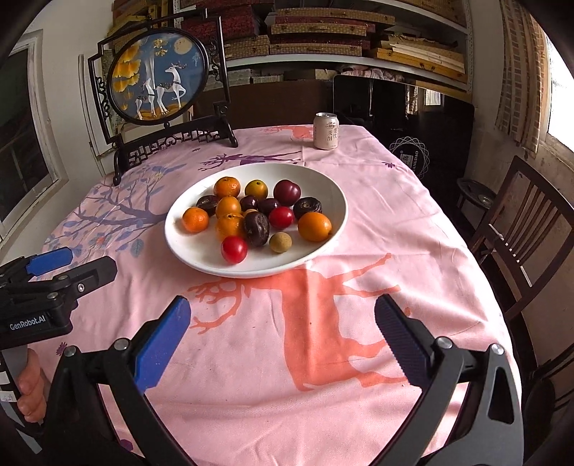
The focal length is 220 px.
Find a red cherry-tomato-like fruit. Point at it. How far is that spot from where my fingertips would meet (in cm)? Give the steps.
Where the fingertips would meet: pixel (285, 294), depth ~ 12.9 cm
Red cherry-tomato-like fruit: pixel (234, 246), depth ~ 23.9 cm
Ahead = object depth - fingertip depth = 23.9 - 12.9 = 11.0 cm
Right of the fingertips ~ -5.6 cm
Down from the fingertips ~ -2.3 cm
Total distance = sqrt(ahead**2 + right**2 + down**2) = sqrt(11.0**2 + (-5.6)**2 + (-2.3)**2) = 12.6 cm
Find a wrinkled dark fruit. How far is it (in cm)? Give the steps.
Pixel: (255, 224)
Opposite edges: (253, 212), (261, 245)
Apparent size = sqrt((261 - 253)**2 + (245 - 212)**2) = 34 px
Real size ~ 4.0 cm
Distance from the camera = focal length * real size / apparent size = 220 * 4.0 / 34 = 25.9 cm
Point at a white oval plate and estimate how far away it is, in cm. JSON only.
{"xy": [198, 250], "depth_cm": 27.2}
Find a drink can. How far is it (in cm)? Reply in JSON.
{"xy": [325, 123], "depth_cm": 48.4}
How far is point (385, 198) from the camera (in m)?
0.340
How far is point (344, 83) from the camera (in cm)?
94.3
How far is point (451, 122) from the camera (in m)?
0.925
